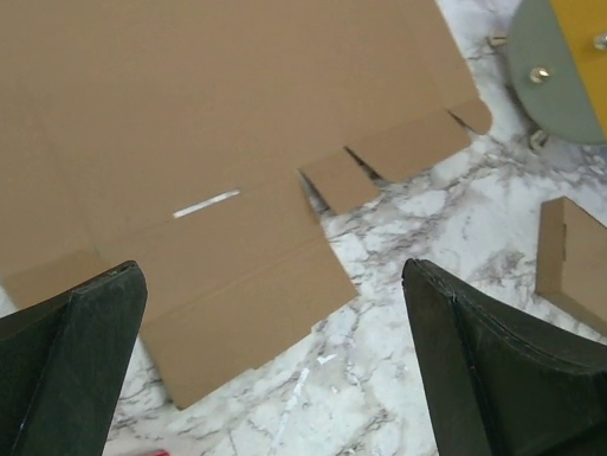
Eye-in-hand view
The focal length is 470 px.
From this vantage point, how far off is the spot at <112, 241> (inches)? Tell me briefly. 12.5 inches.
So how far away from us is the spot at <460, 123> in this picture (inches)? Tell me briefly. Estimated at 21.9 inches.
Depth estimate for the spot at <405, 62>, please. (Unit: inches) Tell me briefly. Approximately 20.8 inches.
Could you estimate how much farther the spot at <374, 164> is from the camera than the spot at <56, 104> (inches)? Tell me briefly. The spot at <374, 164> sits 5.1 inches further back.
